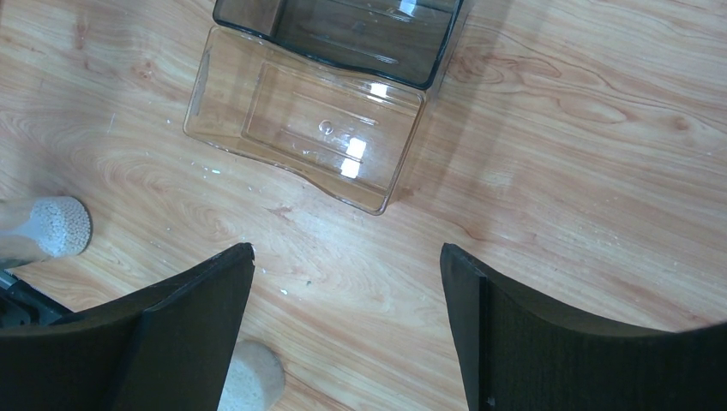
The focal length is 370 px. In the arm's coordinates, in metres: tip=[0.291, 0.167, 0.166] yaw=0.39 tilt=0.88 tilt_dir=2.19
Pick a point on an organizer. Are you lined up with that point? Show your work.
Organizer: pixel (309, 128)
Spot straight below the gripper: (404, 224)
Gap right in the picture ≈ -0.079 m
Gap up in the picture ≈ 0.078 m
Picture right, in the arm's axes = (cos(yaw), sin(yaw)) = (cos(0.39), sin(0.39)) = (0.925, 0.380)
Picture up, in the arm's axes = (-sin(yaw), cos(yaw)) = (-0.380, 0.925)
Move = gap right × picture right + gap up × picture up = -0.079 × (0.925, 0.380) + 0.078 × (-0.380, 0.925) = (-0.103, 0.042) m
Goal = tip + move = (0.291, 0.167) + (-0.103, 0.042) = (0.188, 0.209) m
Length of the move = √((-0.103)² + 0.042²) = 0.111 m
Lined up (within 0.02 m)? 0.111 ≥ 0.02, so no
